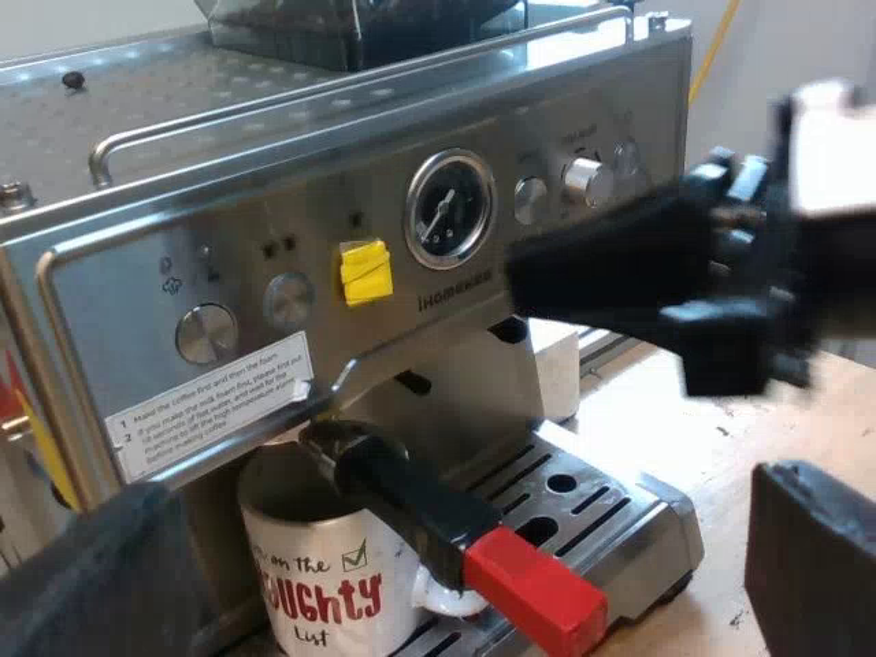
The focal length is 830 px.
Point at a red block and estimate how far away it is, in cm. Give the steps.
Pixel: (549, 602)
Opposite edges: (511, 622), (561, 563)
Size in pixels = √((561 - 511)² + (622 - 563)²) = 77 px
Physical size ≈ 2.4 cm
Depth = focal length × physical size / size in pixels = 830 × 2.4 / 77 = 25.9 cm
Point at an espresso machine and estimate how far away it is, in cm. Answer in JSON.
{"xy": [253, 247], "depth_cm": 25.7}
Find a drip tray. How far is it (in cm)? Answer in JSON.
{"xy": [624, 533], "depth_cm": 47.0}
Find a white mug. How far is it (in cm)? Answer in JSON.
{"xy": [348, 589], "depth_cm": 37.6}
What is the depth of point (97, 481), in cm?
24.3
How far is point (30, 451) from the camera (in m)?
0.273
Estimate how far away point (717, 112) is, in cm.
125.0
